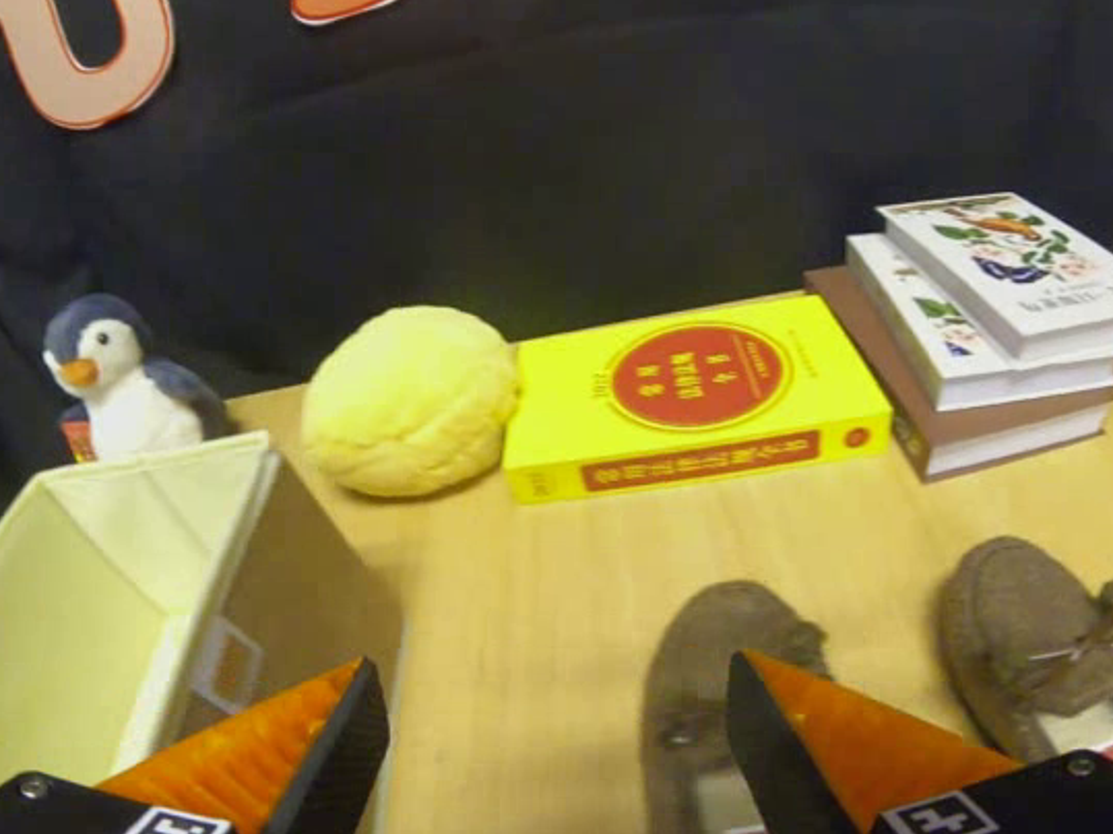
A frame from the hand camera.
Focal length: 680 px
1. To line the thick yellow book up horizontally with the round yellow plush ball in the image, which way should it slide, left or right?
left
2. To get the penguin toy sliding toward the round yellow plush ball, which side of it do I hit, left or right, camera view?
left
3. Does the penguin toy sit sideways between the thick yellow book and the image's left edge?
yes
